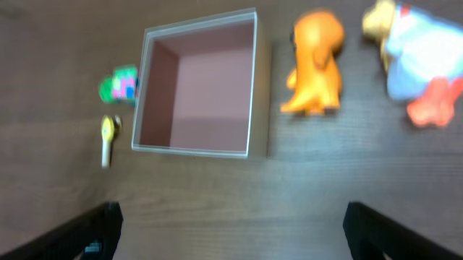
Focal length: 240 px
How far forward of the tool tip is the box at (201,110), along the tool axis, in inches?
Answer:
13.0 in.
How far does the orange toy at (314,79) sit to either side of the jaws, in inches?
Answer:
4.2 in right.
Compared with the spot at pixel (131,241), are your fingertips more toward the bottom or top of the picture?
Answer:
Top.
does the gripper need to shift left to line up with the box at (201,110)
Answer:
Yes.
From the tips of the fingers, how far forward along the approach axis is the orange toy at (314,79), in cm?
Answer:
22.4 cm.
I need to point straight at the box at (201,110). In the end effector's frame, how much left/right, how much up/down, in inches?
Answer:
2.1 in left / 3.0 in down.
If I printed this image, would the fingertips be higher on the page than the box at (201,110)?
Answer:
No.
